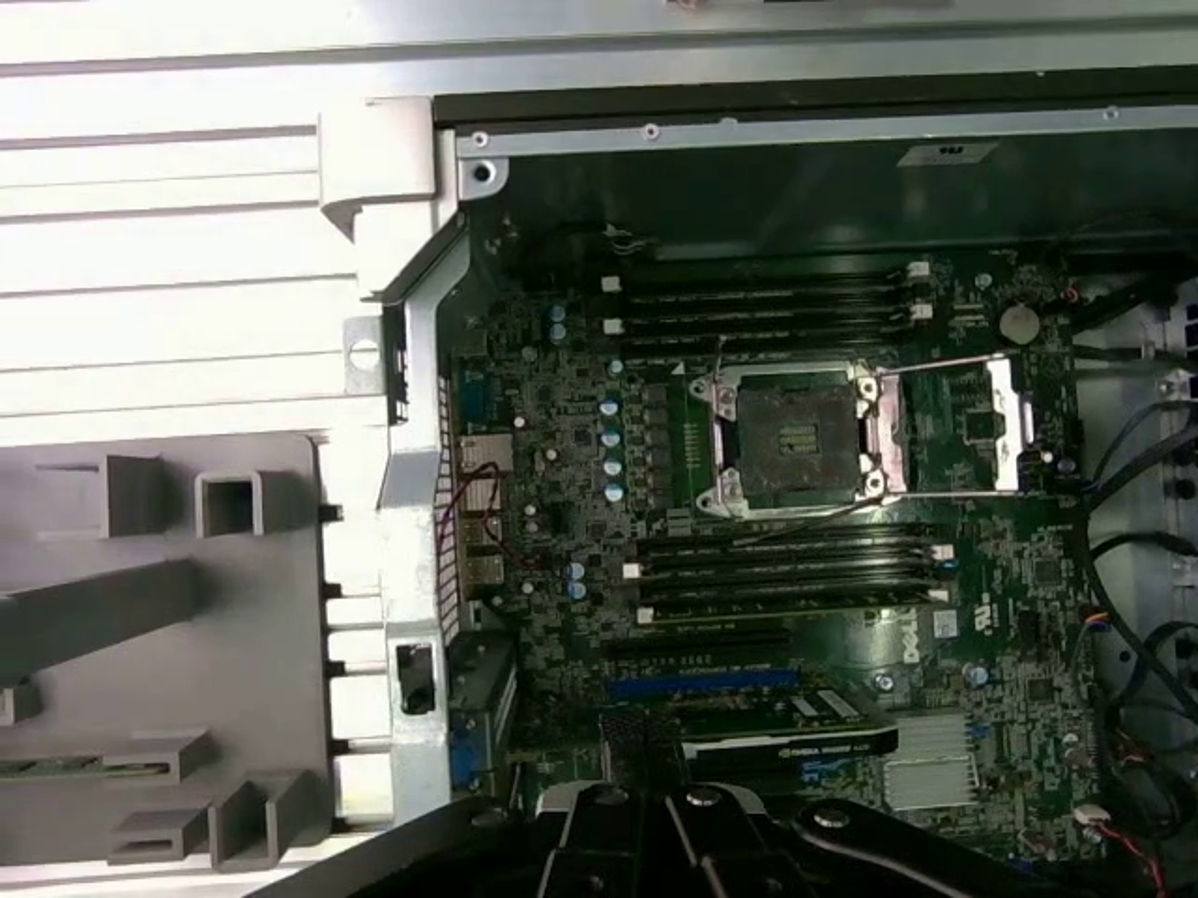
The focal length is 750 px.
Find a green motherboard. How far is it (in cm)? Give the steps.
Location: (875, 655)
Edge pixels: (760, 268), (782, 793)
Span in pixels = sqrt((782 - 760)^2 + (793 - 268)^2) = 525 px
True span ≈ 25.6 cm
Distance = focal length * true span / span in pixels = 750 * 25.6 / 525 = 36.6 cm
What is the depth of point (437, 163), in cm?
21.6
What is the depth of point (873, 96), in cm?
21.4
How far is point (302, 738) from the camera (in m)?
0.370
